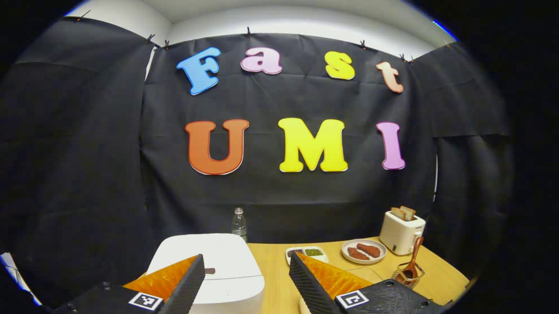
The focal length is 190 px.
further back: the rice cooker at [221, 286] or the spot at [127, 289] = rice cooker at [221, 286]
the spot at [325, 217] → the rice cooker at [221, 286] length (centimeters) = 68
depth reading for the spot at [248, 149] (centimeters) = 82
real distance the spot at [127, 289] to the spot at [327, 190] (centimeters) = 85
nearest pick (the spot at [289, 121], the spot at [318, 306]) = spot at [318, 306]
